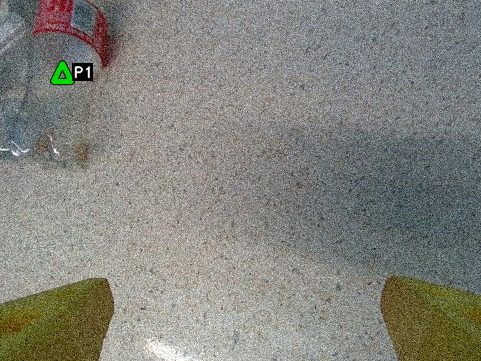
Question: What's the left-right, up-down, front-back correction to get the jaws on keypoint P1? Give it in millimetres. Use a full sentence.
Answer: I can touch keypoint P1 with my fingertips by moving 164 mm left, 46 mm up and 211 mm forward.

